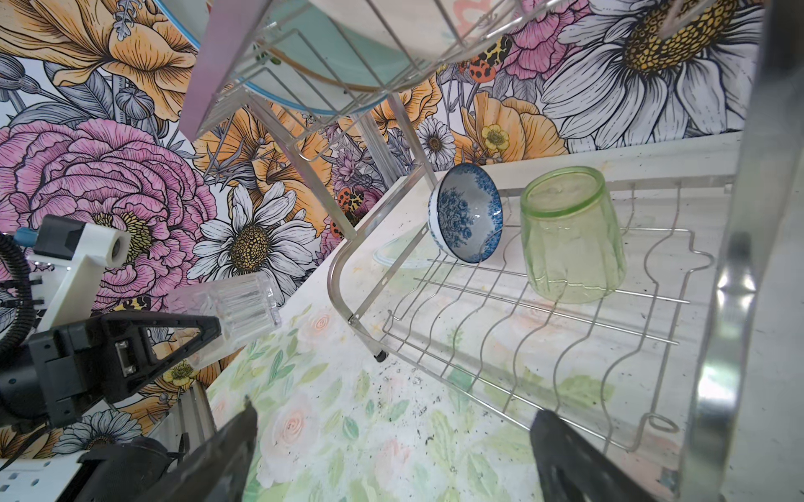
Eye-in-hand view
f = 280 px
<question>What's the distance from my viewpoint to the round blue-and-white bowl at 467,218? Roughly is fine. Write numbers in words.</question>
<answer>Four hundred six millimetres.</answer>
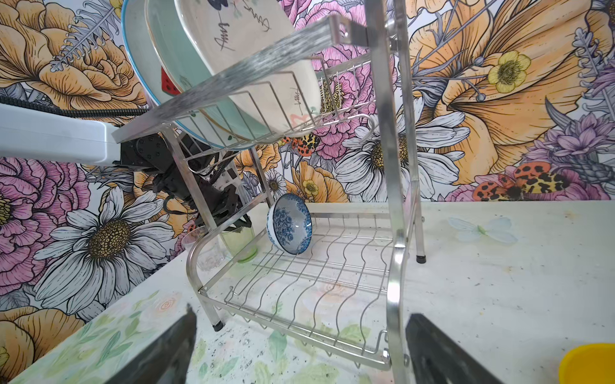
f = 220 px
<question>What's the distance from my viewpoint to the blue-and-white bowl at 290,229? Roughly is fine. Write numbers in words.</question>
<answer>Four hundred eighty-six millimetres.</answer>
